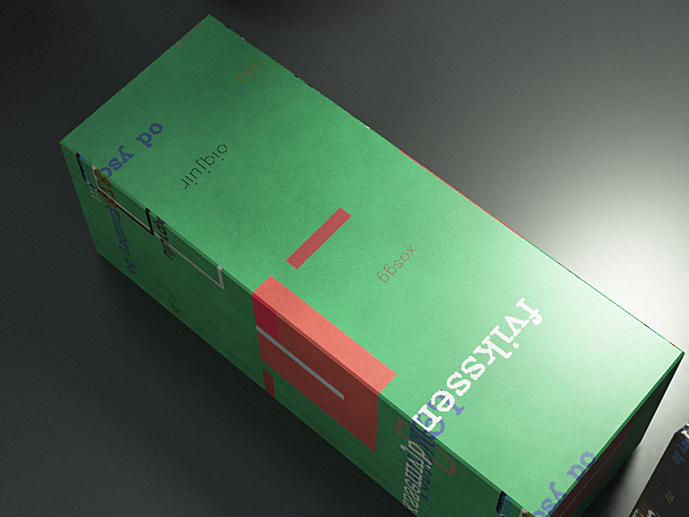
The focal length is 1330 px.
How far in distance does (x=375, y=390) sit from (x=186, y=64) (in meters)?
0.134

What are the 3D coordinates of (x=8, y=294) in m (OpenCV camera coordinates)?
(-0.122, 0.013, 0.486)

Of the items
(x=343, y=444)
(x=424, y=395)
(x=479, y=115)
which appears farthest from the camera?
(x=479, y=115)

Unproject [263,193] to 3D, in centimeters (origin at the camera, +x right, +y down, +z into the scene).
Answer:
(-2.6, -2.0, 42.0)

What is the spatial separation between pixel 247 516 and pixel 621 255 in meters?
0.167

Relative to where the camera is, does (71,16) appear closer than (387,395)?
No

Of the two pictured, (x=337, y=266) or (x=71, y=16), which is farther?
(x=71, y=16)

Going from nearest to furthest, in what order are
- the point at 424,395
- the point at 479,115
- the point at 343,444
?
the point at 424,395
the point at 343,444
the point at 479,115

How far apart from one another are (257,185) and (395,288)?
0.057 meters

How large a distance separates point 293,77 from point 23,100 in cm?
14.0

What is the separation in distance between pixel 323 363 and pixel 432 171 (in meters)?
0.134

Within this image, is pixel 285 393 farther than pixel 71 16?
No

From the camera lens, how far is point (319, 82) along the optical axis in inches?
20.93

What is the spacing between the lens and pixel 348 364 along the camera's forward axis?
39.1cm

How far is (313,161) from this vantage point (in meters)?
0.426

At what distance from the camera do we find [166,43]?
0.542 m

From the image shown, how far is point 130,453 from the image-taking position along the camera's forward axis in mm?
455

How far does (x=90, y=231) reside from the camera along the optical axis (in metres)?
0.480

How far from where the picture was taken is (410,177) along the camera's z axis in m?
0.422

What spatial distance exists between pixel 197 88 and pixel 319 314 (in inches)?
3.68

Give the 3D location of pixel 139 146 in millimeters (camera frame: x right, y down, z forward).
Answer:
(-66, -36, 429)

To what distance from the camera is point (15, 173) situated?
0.512 m

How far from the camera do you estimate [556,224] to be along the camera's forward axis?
0.498 m
